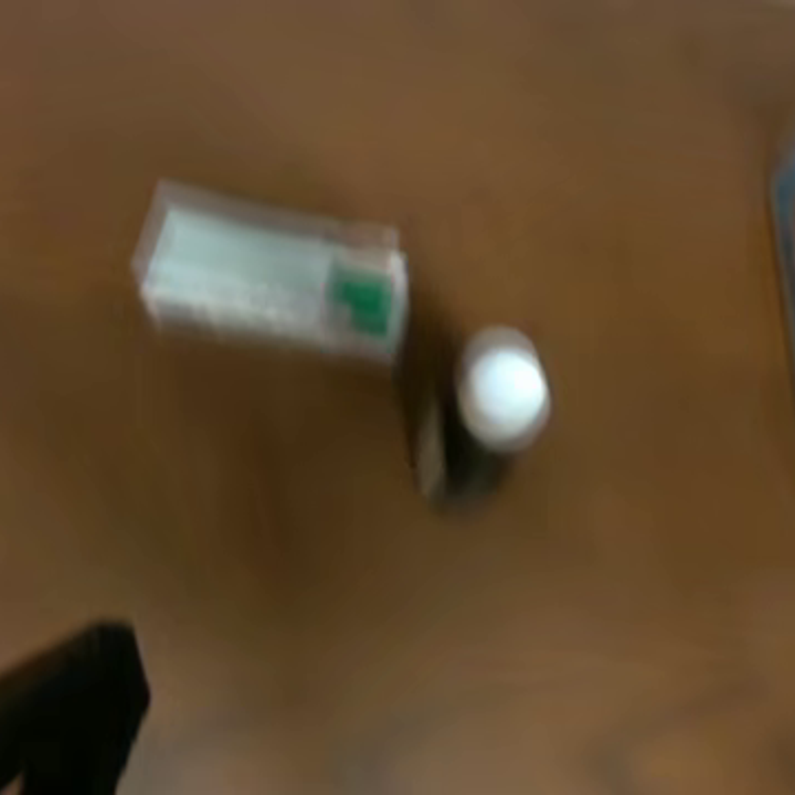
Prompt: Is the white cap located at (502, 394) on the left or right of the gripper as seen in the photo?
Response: right

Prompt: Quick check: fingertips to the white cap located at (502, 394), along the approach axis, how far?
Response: 7 inches

